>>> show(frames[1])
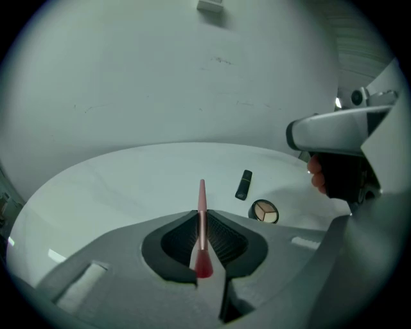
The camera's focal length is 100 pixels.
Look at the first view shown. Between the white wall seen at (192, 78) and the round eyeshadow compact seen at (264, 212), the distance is 41.8 centimetres.
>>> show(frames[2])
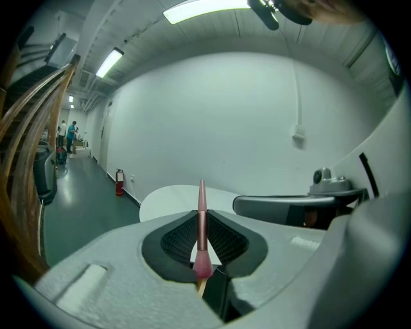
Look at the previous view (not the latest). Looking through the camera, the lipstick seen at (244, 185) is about 18.5 centimetres away.
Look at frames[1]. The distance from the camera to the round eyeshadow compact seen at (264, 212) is 13.6 centimetres.
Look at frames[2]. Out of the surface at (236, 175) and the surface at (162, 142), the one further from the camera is the surface at (162, 142).
